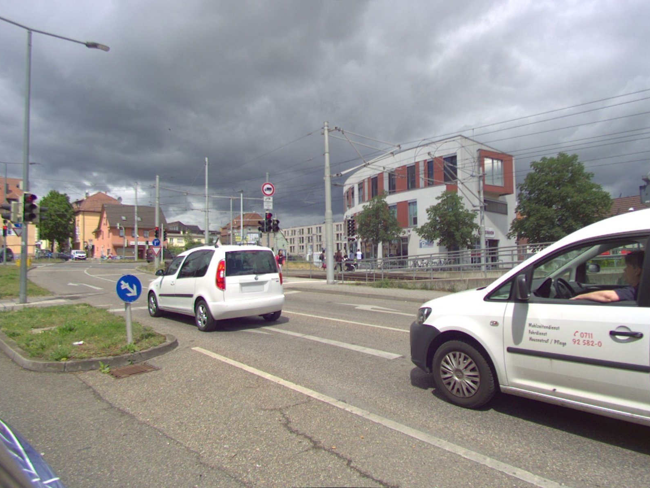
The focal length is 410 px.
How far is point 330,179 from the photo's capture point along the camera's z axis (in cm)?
1750

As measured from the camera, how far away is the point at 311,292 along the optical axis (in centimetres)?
1443

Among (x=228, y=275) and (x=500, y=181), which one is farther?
(x=500, y=181)

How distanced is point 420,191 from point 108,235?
60991mm

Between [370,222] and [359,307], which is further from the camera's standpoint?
[370,222]

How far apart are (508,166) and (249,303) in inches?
1693

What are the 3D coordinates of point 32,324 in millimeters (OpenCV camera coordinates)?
(-5875, 1576, 8382)

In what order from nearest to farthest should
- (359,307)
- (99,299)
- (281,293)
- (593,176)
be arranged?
(281,293), (359,307), (99,299), (593,176)

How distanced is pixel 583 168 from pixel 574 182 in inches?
44.0

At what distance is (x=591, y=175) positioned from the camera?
2814 cm

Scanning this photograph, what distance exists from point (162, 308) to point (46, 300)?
27.5 ft

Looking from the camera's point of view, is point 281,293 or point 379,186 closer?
point 281,293

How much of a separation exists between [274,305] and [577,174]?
1136 inches

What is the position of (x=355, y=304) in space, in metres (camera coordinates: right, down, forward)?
(0.90, 1.73, 11.88)

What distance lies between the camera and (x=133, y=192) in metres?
56.4

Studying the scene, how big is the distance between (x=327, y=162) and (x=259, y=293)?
10.7m

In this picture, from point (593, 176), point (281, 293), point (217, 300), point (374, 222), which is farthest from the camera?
point (374, 222)

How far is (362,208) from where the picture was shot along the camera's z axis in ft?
175

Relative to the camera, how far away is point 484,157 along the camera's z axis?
41.8m

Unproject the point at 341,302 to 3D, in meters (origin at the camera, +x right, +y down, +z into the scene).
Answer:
(0.51, 1.75, 12.46)

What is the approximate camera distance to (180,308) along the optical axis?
8281 millimetres

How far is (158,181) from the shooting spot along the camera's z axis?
31690 mm

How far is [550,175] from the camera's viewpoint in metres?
29.0
